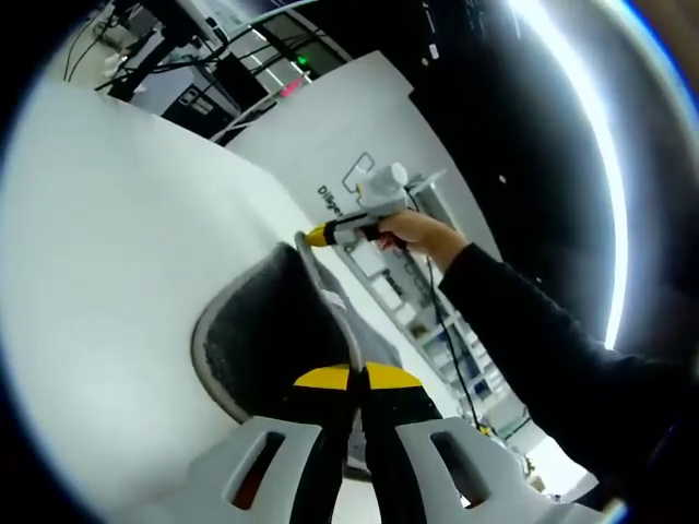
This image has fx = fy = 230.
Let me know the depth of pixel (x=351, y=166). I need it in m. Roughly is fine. 2.54 m.
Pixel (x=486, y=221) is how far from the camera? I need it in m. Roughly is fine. 2.94 m.
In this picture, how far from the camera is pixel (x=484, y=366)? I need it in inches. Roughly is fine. 117 in.
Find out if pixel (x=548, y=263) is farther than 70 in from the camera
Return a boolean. True
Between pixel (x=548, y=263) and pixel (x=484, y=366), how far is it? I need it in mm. 1845 mm.
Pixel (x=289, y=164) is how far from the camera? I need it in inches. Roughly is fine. 93 in.
